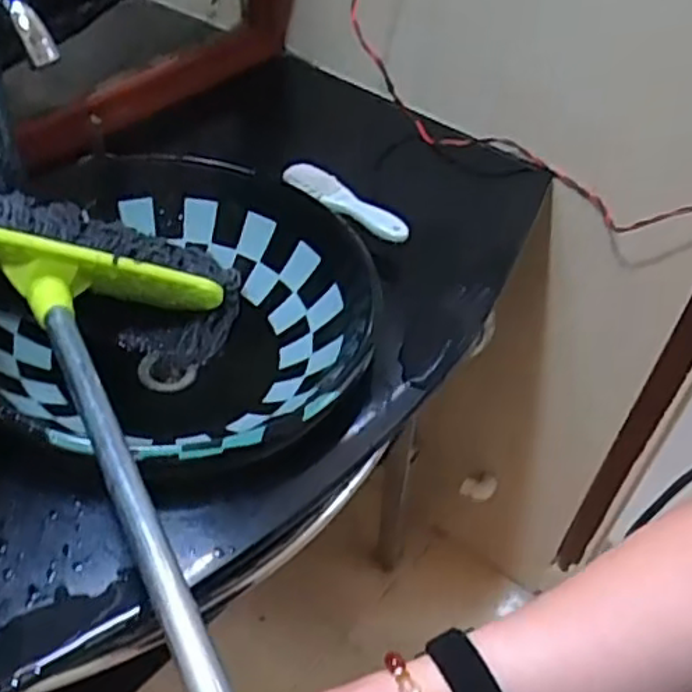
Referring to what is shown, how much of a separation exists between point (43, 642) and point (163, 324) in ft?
1.152

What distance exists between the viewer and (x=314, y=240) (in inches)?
32.50

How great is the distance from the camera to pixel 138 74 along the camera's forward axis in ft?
3.073

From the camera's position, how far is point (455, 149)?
962 millimetres

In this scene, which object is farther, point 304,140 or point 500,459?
point 500,459

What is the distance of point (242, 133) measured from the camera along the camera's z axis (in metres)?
1.079

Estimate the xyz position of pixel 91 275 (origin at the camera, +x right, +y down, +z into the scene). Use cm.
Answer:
(-23.1, -6.3, 70.2)

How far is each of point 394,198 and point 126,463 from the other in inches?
21.56

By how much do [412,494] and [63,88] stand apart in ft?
2.811

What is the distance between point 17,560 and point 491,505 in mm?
957

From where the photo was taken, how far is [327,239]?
2.679 feet

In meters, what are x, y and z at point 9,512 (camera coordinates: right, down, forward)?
(-0.260, 0.129, 0.578)

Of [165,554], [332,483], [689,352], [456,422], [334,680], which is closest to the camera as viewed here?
[165,554]

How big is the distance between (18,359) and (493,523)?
2.986 ft

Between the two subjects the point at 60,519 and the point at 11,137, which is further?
the point at 11,137

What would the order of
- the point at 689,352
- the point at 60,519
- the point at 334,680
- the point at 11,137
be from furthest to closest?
the point at 334,680 → the point at 689,352 → the point at 11,137 → the point at 60,519

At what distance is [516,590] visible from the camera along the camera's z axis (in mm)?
1365

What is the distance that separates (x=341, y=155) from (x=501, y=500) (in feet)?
2.099

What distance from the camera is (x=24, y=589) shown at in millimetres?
536

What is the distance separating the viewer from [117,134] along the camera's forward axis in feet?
3.176

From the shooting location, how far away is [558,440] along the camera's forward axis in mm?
1254

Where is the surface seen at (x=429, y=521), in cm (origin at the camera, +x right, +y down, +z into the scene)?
(14.8, 31.5, 139.5)
